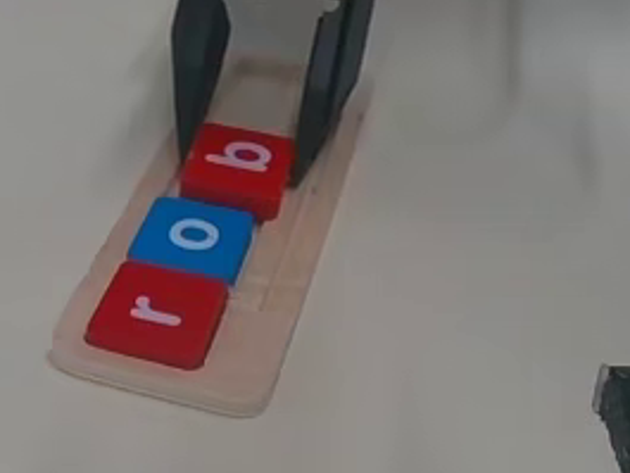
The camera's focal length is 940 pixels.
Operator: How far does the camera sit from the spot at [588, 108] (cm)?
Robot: 33cm or so.
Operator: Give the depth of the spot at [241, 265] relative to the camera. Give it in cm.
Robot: Around 24cm.
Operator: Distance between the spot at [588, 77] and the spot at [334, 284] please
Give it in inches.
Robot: That's roughly 6in.
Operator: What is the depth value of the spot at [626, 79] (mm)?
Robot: About 344mm from the camera.
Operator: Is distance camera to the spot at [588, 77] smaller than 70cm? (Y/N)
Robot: Y
